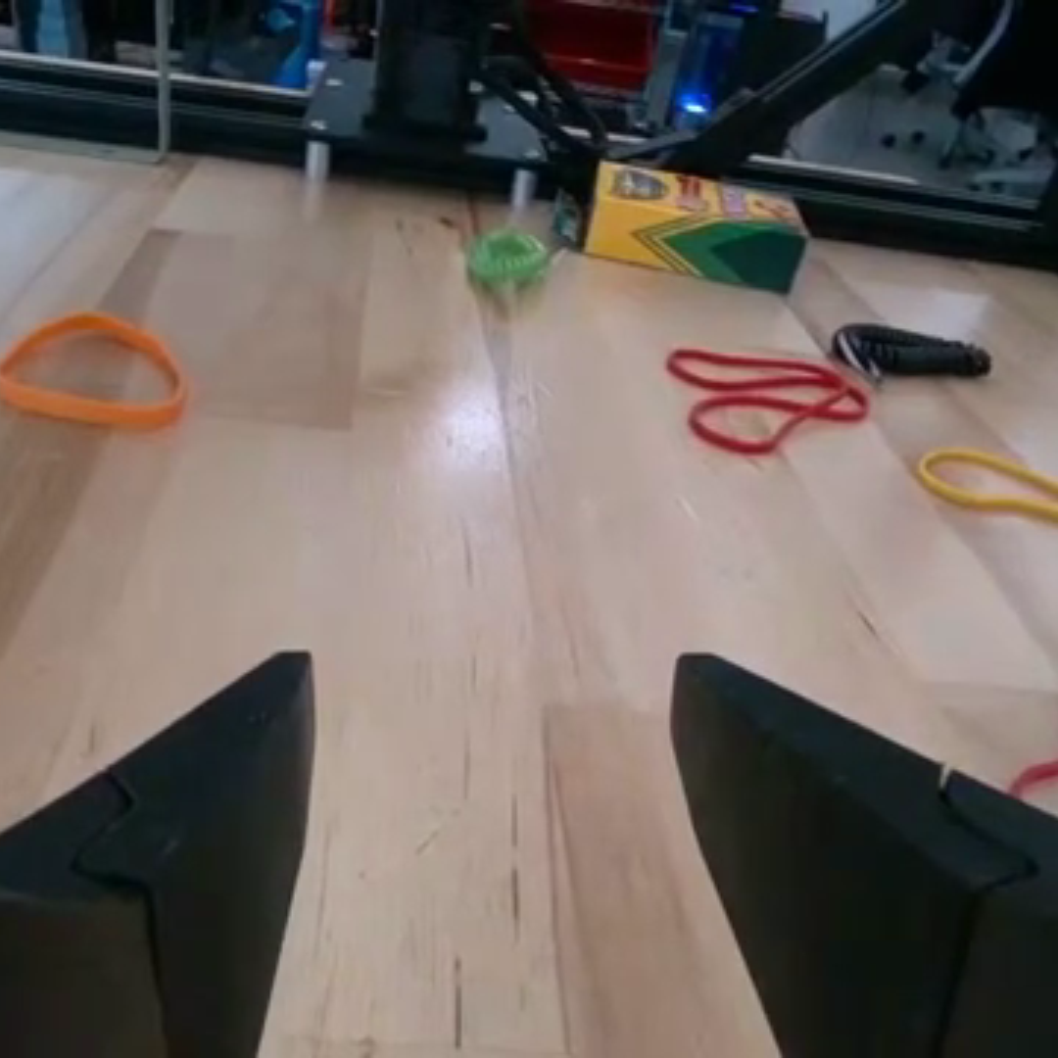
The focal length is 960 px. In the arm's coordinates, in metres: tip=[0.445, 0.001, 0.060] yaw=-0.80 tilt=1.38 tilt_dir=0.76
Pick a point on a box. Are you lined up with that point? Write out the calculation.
Box: at (689, 224)
Going straight down, the gripper lands at: (446, 1021)
Error right in the picture: about 0.114 m
Error up in the picture: about 0.354 m
Picture right, in the arm's axes = (cos(yaw), sin(yaw)) = (cos(-0.80), sin(-0.80)) = (0.697, -0.717)
Picture up, in the arm's axes = (-sin(yaw), cos(yaw)) = (0.717, 0.697)
Move = error right * picture right + error up * picture up = 0.114 * (0.697, -0.717) + 0.354 * (0.717, 0.697) = (0.333, 0.165) m
Target = tip + move = (0.445, 0.001) + (0.333, 0.165) = (0.778, 0.166) m
Length of the move = sqrt(0.333^2 + 0.165^2) = 0.372 m
Lined up (within 0.02 m)? 0.372 >= 0.02, so no
